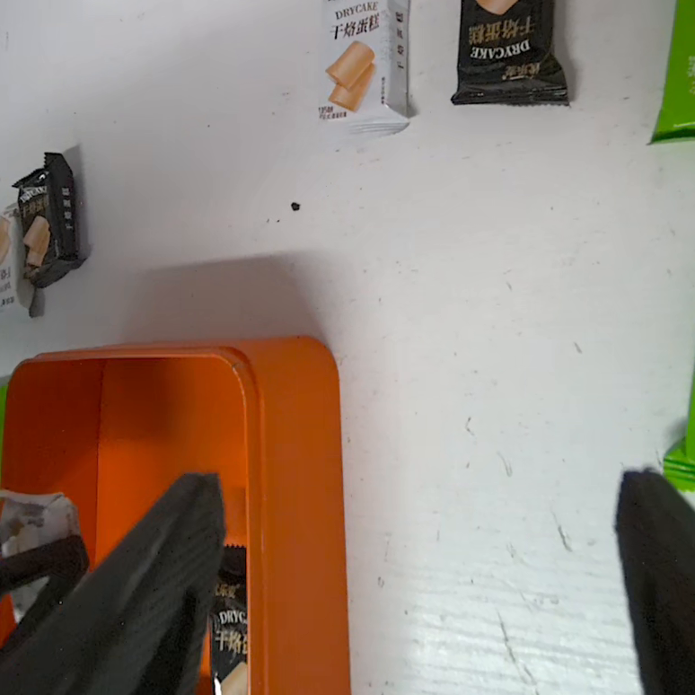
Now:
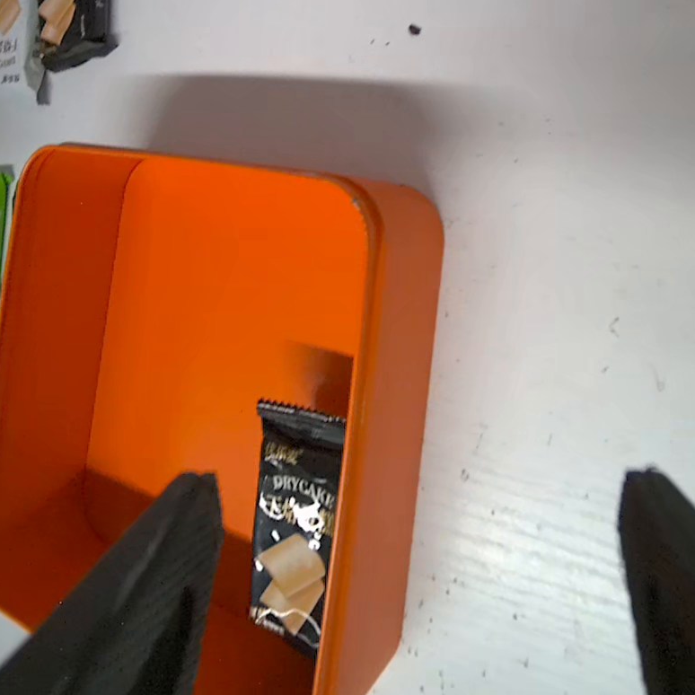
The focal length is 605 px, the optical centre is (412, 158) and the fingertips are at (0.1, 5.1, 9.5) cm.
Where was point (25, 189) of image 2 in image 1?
[10, 397]
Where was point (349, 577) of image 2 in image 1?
[266, 689]
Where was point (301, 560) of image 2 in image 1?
[247, 686]
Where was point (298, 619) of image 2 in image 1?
out of view
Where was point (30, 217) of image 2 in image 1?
[15, 421]
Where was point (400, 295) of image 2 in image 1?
[287, 434]
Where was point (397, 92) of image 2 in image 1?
[290, 260]
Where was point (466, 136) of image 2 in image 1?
[342, 286]
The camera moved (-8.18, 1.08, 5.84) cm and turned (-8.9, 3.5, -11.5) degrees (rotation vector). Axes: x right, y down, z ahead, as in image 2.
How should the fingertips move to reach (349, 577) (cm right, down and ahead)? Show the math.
Same point in image 1: (266, 689)
Lens distortion: small
With the camera's turn undone = (266, 689) rotated by (8.9, -3.5, 11.5) degrees = (159, 513)
Parallax in x = 159 - 349 = -190 px
Pixels from centre = 159 - 412 = -253 px
Depth = (focal length * move right - pixels from centre * move ahead) / parallax = (605 * (-8.18) - (-253) * 5.84) / (-190) = (-4948.9 - (-1477.52)) / (-190) = -3471.38 / (-190) = 18.3 cm
Right of the camera ~ -1.9 cm
Down from the camera ~ 11.9 cm
From the fingertips = (right, down, depth) - fingertips = (-1.9, 11.9, 18.3) - (0.1, 5.1, 9.5) = (-2.0, 6.8, 8.8) cm
Would the fingertips close on that exact spot? no
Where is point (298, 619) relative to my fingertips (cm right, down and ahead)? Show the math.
Same point in image 1: out of view, so can't triangulate
Depth by eye ~ 22.3 cm
Right of the camera ~ -4.2 cm
Down from the camera ~ 15.9 cm
From the fingertips = (right, down, depth) - fingertips = (-4.2, 15.9, 22.3) - (0.1, 5.1, 9.5) = (-4.3, 10.8, 12.8) cm
Would the fingertips close on that exact spot? no
